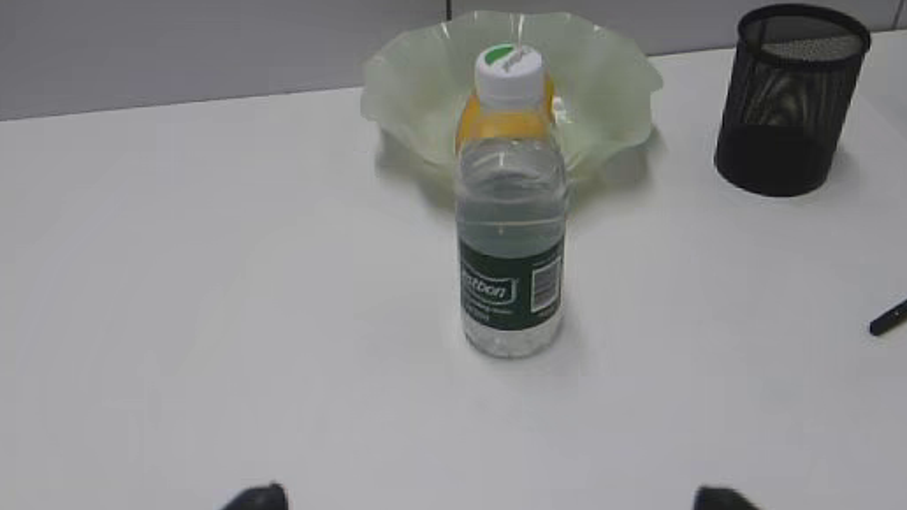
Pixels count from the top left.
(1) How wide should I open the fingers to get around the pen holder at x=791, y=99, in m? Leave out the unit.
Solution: 0.076
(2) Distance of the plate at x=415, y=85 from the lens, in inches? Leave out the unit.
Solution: 25.9
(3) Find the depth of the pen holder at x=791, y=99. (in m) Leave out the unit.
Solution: 0.556
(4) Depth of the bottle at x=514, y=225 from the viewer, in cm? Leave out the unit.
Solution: 42.9
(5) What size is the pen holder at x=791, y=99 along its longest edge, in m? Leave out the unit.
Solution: 0.128
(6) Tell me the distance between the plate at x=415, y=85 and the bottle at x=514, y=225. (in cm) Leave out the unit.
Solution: 27.1
